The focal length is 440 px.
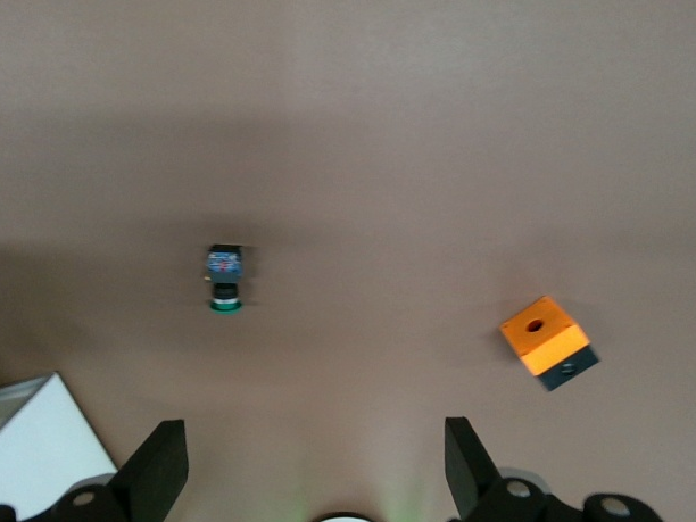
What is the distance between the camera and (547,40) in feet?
1.480

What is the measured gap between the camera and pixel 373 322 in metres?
0.564

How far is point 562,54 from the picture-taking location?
1.497 ft

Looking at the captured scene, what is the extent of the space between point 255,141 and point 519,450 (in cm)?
57.2

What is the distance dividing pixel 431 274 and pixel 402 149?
15.6cm

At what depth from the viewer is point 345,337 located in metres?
0.572

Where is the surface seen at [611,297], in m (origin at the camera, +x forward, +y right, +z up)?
(0.562, 0.337, -0.047)

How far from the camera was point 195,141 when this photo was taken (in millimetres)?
478

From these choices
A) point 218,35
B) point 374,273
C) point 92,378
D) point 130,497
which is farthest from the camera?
point 92,378

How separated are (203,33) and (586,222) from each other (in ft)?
1.555

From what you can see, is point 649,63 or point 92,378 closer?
point 649,63

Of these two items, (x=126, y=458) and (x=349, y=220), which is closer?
(x=349, y=220)

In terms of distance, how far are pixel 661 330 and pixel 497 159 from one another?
0.334 m

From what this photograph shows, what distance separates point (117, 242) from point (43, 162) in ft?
0.375

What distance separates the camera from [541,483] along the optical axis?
676mm

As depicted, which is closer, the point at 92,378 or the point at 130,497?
the point at 130,497

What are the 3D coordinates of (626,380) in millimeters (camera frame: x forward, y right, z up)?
(609, 388, -167)

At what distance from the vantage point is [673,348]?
1.944 feet

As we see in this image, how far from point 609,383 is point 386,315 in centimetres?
33.6

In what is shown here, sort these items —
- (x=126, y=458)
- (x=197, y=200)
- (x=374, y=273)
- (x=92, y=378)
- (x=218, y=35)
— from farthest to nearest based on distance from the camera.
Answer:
(x=126, y=458) → (x=92, y=378) → (x=374, y=273) → (x=197, y=200) → (x=218, y=35)

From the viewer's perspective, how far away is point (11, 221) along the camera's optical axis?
1.647 feet

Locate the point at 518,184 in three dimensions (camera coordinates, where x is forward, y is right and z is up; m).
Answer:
(0.505, 0.195, 0.087)

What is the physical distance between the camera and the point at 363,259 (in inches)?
20.99
